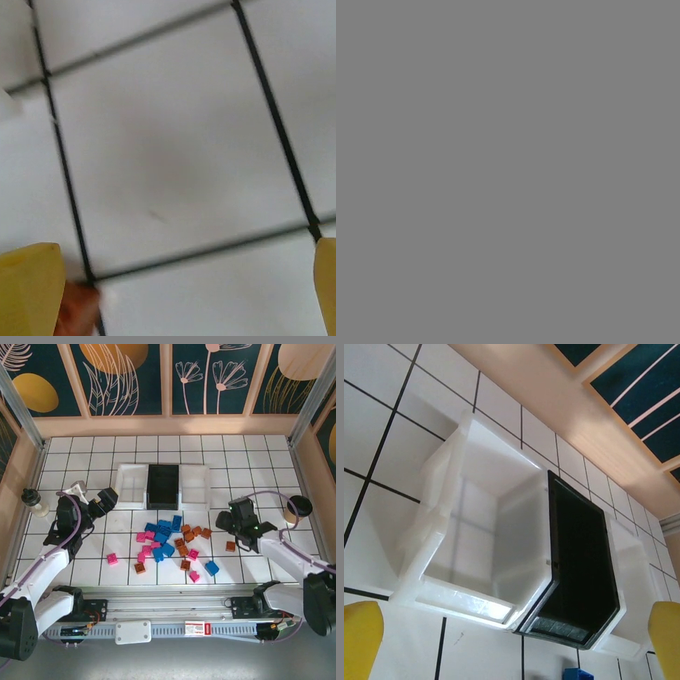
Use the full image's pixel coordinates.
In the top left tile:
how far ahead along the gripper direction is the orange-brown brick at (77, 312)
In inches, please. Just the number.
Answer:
1.2
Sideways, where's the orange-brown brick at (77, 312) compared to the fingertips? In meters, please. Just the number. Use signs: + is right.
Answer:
-0.043
